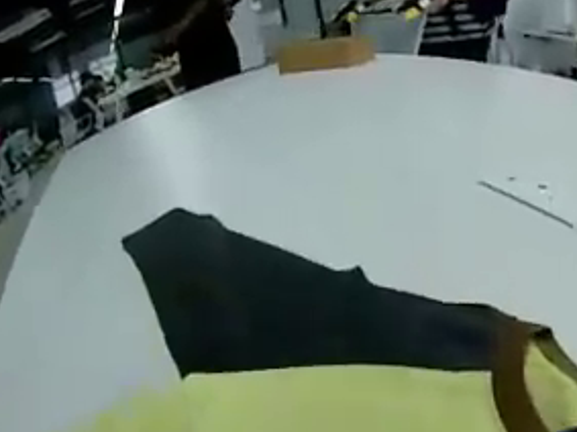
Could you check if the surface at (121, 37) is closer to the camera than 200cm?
No.
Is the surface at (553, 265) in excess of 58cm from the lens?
No.
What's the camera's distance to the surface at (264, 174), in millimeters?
~563mm.
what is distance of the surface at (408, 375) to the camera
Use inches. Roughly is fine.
~9in.
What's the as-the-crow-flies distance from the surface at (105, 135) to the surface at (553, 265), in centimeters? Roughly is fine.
~147cm.
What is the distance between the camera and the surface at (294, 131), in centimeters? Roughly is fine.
~71cm.
